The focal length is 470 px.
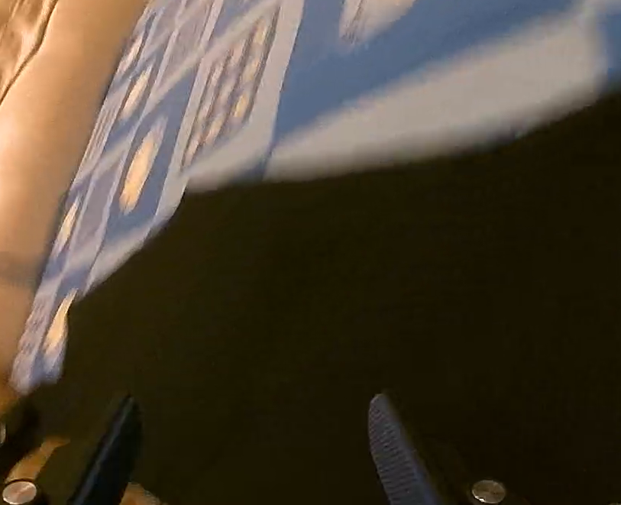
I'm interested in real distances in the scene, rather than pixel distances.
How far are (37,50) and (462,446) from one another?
1367 mm

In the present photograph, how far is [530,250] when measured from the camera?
14.7 centimetres

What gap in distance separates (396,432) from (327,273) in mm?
126

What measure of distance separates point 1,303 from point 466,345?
1057 mm

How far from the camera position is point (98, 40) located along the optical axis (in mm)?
1136

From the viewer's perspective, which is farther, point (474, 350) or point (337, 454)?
point (337, 454)

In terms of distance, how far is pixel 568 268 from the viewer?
133mm

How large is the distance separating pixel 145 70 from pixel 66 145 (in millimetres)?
339

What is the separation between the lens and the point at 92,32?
3.704 ft

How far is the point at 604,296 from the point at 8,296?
1106mm

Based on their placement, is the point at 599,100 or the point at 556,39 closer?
the point at 599,100

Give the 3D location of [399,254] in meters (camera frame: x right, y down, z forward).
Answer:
(0.037, 0.000, 0.194)

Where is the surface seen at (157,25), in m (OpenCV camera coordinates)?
(-0.346, -0.545, 0.982)

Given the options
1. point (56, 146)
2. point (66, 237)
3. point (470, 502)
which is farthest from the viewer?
point (56, 146)

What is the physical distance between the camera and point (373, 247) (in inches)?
8.14

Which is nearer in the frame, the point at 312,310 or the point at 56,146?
the point at 312,310

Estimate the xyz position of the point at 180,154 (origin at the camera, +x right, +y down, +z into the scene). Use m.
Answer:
(-0.141, -0.109, 0.497)

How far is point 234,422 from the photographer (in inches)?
9.05

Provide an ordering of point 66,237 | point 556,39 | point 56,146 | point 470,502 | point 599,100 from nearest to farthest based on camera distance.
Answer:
point 470,502 < point 599,100 < point 556,39 < point 66,237 < point 56,146

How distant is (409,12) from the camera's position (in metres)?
0.253

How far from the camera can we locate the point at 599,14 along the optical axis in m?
0.152

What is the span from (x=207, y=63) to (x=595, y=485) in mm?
569

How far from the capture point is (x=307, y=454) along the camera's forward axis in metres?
0.189
